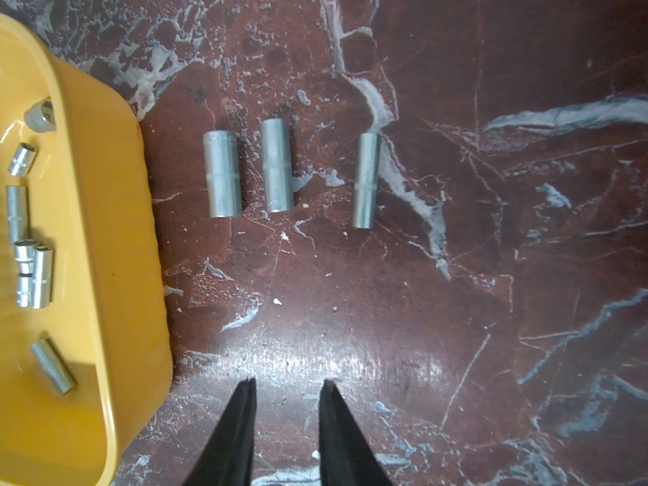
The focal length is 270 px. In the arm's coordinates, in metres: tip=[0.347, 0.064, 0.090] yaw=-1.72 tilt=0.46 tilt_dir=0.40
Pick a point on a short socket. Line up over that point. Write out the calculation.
Short socket: pixel (24, 156)
Where the gripper would land: (318, 315)
Error right in the image ≈ -0.222 m
Error up in the image ≈ 0.098 m
Image right, in the arm's axes = (cos(yaw), sin(yaw)) = (cos(-1.72), sin(-1.72)) = (-0.149, -0.989)
Image up, in the arm's axes = (-sin(yaw), cos(yaw)) = (0.989, -0.149)
Move = error right × image right + error up × image up = -0.222 × (-0.149, -0.989) + 0.098 × (0.989, -0.149) = (0.130, 0.205) m
New position = tip + move = (0.347, 0.064) + (0.130, 0.205) = (0.477, 0.269) m
Distance to move = √(0.130² + 0.205²) = 0.243 m
Lined up before moving (within 0.02 m)? 0.243 ≥ 0.02, so no
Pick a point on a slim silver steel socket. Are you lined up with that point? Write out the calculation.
Slim silver steel socket: pixel (365, 195)
Where the gripper would land: (318, 315)
Error right in the image ≈ 0.026 m
Error up in the image ≈ 0.069 m
Image right, in the arm's axes = (cos(yaw), sin(yaw)) = (cos(-1.72), sin(-1.72)) = (-0.149, -0.989)
Image up, in the arm's axes = (-sin(yaw), cos(yaw)) = (0.989, -0.149)
Move = error right × image right + error up × image up = 0.026 × (-0.149, -0.989) + 0.069 × (0.989, -0.149) = (0.064, -0.036) m
New position = tip + move = (0.347, 0.064) + (0.064, -0.036) = (0.411, 0.028) m
Distance to move = √(0.064² + (-0.036)²) = 0.073 m
Lined up (within 0.02 m)? 0.073 ≥ 0.02, so no
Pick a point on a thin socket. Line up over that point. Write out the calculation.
Thin socket: pixel (276, 139)
Where the gripper would land: (318, 315)
Error right in the image ≈ -0.023 m
Error up in the image ≈ 0.098 m
Image right, in the arm's axes = (cos(yaw), sin(yaw)) = (cos(-1.72), sin(-1.72)) = (-0.149, -0.989)
Image up, in the arm's axes = (-sin(yaw), cos(yaw)) = (0.989, -0.149)
Move = error right × image right + error up × image up = -0.023 × (-0.149, -0.989) + 0.098 × (0.989, -0.149) = (0.100, 0.008) m
New position = tip + move = (0.347, 0.064) + (0.100, 0.008) = (0.447, 0.072) m
Distance to move = √(0.100² + 0.008²) = 0.100 m
Lined up before moving (within 0.02 m)? 0.100 ≥ 0.02, so no
